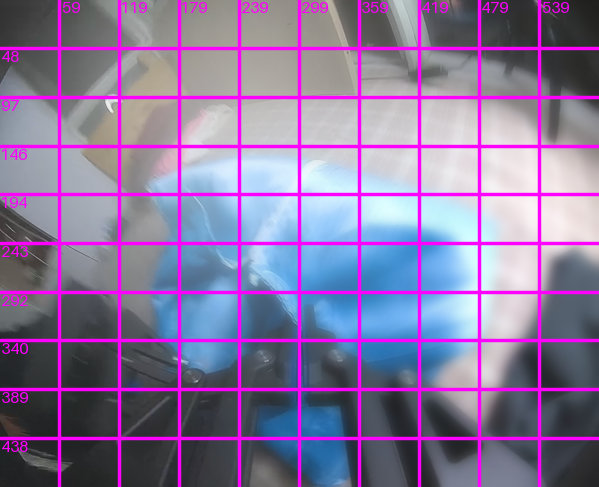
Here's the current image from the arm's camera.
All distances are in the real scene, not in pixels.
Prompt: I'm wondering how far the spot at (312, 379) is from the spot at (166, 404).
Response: 49 millimetres

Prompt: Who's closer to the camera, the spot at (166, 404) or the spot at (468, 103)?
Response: the spot at (166, 404)

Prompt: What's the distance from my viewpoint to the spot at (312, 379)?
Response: 68 millimetres

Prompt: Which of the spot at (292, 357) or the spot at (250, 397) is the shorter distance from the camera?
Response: the spot at (250, 397)

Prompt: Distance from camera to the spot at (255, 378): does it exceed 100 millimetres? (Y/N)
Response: N

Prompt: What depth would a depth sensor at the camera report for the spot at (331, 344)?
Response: 87 millimetres

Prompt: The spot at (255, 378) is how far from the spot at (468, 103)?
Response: 430 millimetres

